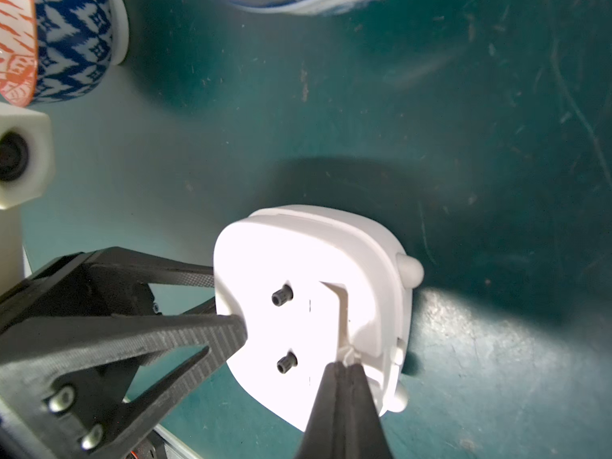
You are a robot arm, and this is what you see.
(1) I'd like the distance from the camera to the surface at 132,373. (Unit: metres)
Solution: 0.143
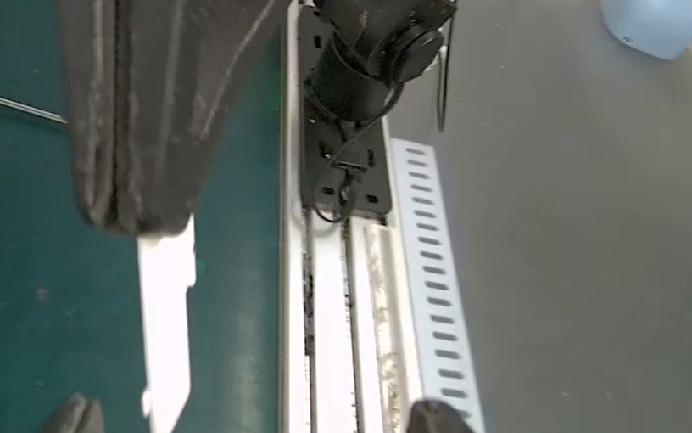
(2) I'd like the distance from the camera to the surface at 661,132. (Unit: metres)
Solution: 0.639
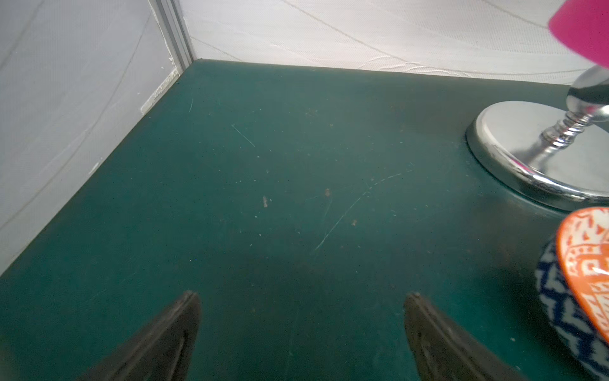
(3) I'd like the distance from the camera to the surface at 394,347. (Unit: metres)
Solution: 0.137
